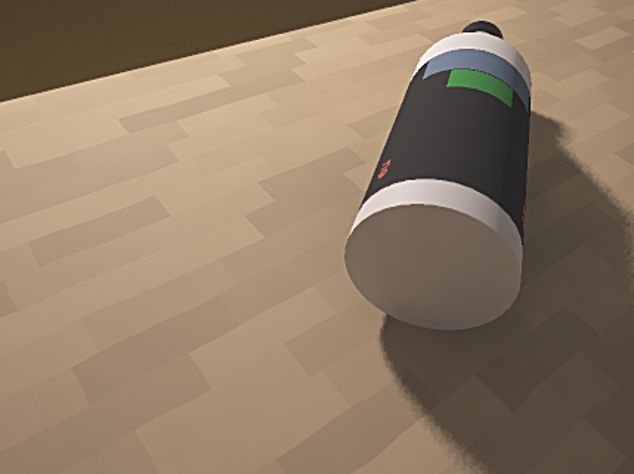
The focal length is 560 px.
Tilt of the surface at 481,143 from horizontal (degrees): 13
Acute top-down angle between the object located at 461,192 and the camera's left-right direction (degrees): 72
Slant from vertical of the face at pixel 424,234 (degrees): 0
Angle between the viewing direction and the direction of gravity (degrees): 45
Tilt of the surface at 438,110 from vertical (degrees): 67
